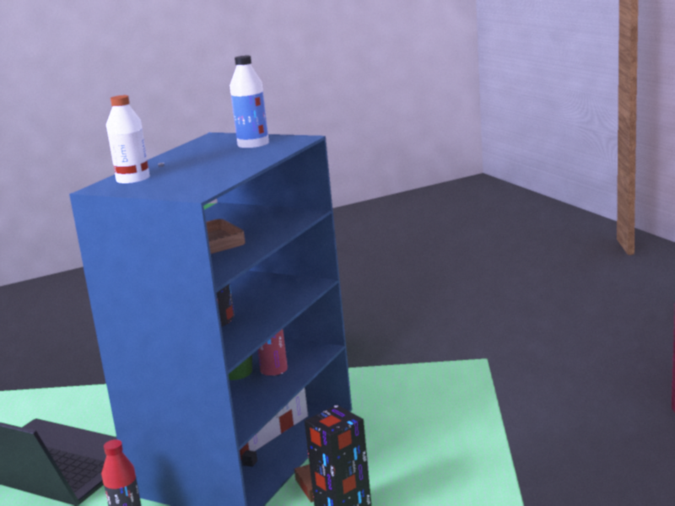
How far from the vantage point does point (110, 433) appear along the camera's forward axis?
6.676ft

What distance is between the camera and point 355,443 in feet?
5.309

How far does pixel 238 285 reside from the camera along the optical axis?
1949 millimetres

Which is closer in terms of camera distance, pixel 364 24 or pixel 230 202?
pixel 230 202

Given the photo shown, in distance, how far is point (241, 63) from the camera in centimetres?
176.1

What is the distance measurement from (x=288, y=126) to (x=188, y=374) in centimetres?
399.6

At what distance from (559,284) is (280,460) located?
2.787m

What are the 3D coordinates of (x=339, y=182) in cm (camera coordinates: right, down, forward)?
(1.3, -41.7, 576.3)

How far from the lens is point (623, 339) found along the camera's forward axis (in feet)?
12.608

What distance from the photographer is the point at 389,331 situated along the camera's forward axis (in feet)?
13.492

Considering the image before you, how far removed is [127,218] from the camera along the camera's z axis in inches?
61.83

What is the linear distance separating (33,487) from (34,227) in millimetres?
3420

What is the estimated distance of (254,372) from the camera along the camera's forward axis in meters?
1.905

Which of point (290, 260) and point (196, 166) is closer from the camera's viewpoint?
point (196, 166)

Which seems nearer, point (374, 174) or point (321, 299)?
point (321, 299)

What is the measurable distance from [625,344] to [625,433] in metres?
0.662

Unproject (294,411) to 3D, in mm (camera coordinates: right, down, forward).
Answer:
(-87, 322, 1981)

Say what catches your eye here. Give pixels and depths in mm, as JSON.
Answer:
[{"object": "cube", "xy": [249, 458], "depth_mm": 1850}, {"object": "bottle", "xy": [126, 142], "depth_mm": 1620}]
